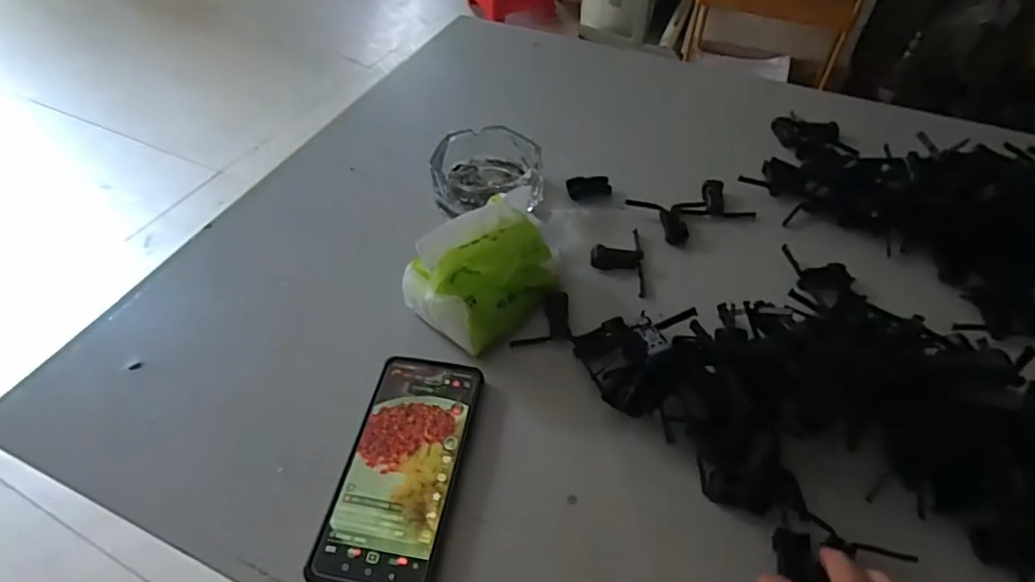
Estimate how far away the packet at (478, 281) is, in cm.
46.3
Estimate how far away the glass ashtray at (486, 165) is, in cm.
59.0
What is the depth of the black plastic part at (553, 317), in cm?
48.5
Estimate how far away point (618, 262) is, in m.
0.529
